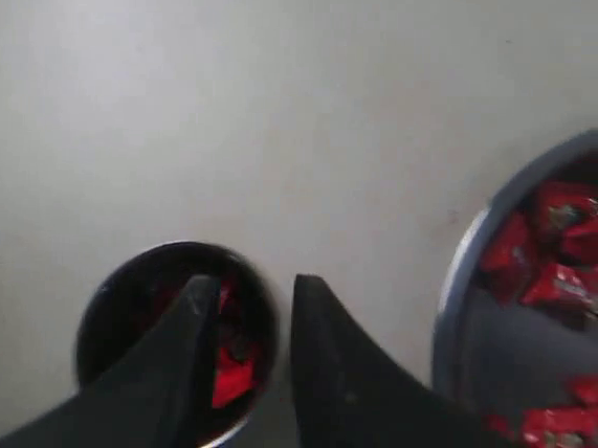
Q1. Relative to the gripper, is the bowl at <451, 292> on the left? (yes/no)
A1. No

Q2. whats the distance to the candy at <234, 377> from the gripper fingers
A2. I estimate 8 centimeters.

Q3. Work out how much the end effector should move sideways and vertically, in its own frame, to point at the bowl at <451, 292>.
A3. Go 8 centimeters right and 4 centimeters down.

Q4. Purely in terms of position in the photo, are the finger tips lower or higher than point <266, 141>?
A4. In the photo, the finger tips appear lower than point <266, 141>.

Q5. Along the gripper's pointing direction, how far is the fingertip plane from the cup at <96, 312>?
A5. About 4 centimeters.

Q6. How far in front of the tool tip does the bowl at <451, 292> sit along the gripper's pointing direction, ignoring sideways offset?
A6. 8 centimeters forward.

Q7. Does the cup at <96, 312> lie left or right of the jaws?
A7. left

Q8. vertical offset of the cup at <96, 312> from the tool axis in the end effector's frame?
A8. Move 3 centimeters down.

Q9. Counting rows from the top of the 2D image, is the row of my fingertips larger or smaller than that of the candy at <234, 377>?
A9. The row number is smaller for the fingertips.

